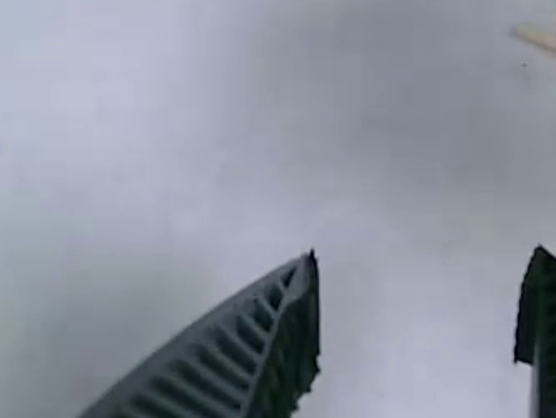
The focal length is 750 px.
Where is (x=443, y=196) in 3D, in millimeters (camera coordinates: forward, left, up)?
(206, -46, 3)

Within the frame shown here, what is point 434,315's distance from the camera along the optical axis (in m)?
0.194

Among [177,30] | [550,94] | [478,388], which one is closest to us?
[478,388]

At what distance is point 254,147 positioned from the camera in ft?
0.754

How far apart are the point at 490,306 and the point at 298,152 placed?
0.237ft

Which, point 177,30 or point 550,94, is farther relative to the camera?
point 177,30

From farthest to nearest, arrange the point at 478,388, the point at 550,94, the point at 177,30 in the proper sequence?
1. the point at 177,30
2. the point at 550,94
3. the point at 478,388

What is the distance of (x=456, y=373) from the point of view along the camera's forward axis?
0.612 feet

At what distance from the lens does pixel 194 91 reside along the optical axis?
0.804 ft

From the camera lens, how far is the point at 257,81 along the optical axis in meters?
0.240

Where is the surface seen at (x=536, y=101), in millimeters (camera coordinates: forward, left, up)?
(210, -75, 31)

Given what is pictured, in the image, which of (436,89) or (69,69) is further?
(69,69)

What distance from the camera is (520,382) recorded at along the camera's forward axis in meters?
0.181

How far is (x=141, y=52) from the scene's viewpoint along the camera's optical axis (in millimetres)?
258

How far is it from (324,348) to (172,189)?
6.9cm

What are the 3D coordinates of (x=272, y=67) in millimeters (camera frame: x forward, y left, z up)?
(240, 2, 45)

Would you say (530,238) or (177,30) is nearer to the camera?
(530,238)

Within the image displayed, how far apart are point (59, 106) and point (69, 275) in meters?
0.061

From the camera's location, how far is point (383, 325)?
19.7cm

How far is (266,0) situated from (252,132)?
5.2cm

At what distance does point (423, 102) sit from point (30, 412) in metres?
0.137

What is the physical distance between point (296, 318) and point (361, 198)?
10.0cm

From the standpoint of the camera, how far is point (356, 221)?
0.210m
